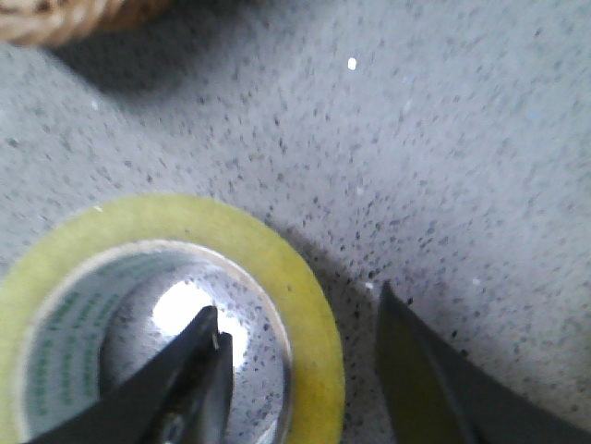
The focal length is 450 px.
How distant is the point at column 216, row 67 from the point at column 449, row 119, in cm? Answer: The distance is about 10.3 centimetres.
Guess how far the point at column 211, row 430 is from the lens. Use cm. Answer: It's roughly 9.7 centimetres from the lens.
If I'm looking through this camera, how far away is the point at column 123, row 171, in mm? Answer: Roughly 193 millimetres.
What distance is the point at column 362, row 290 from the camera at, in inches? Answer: It's roughly 7.1 inches from the lens.
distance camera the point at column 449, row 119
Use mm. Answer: Depth: 193 millimetres.
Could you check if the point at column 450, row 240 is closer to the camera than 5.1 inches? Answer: no
